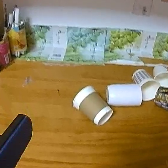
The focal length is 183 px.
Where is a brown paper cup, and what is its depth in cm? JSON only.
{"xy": [93, 105], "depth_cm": 42.6}
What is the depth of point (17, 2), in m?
0.627
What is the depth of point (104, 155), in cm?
37.0
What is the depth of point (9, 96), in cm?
48.1
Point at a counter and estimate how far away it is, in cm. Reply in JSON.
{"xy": [76, 150], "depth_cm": 37.3}
